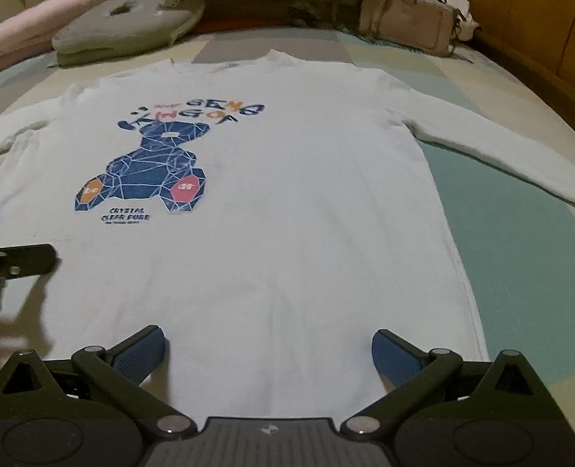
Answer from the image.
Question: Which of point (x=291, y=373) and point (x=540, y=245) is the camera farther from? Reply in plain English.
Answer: I think point (x=540, y=245).

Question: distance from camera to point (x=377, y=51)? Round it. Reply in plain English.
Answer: Maybe 20 inches.

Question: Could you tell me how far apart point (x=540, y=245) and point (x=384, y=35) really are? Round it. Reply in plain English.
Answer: About 23 inches.

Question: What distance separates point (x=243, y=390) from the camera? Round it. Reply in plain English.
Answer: Looks like 5 inches.

